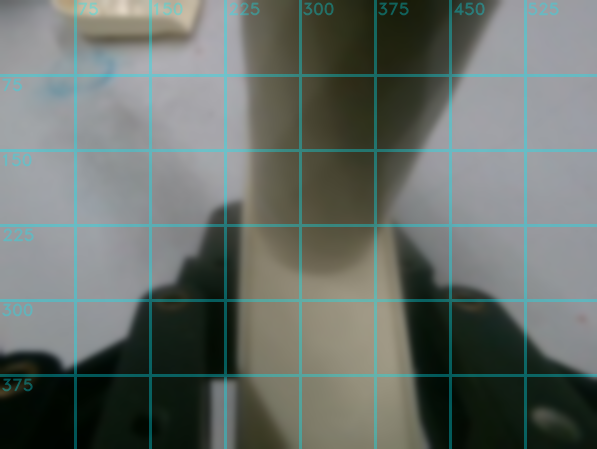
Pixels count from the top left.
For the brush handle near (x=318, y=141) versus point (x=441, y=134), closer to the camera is the brush handle near (x=318, y=141).
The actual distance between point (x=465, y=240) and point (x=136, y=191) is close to 178 mm.
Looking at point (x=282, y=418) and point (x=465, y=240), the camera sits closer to point (x=282, y=418).
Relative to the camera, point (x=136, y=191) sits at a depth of 227 mm.
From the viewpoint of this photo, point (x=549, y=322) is 190 mm away.
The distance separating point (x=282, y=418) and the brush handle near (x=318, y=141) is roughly 43 mm.
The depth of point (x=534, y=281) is 199 mm.
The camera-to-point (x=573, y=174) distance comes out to 224 mm.
